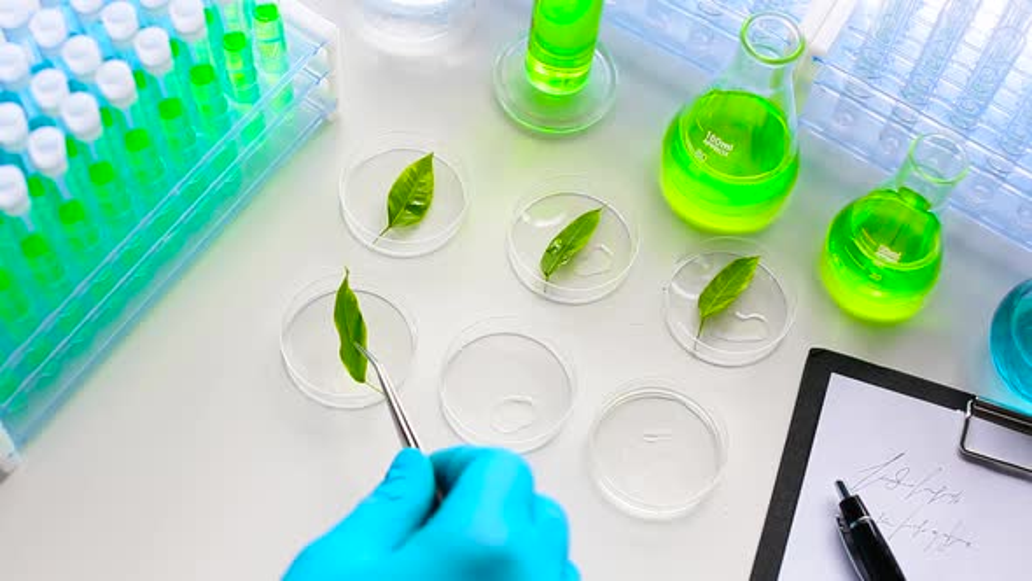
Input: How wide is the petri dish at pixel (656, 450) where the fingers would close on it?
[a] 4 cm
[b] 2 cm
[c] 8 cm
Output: c
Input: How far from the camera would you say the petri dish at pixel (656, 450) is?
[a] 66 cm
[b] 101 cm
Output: b
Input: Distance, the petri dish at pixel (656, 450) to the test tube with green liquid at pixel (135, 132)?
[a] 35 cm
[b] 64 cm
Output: a
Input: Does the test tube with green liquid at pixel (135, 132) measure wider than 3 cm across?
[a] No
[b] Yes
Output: a
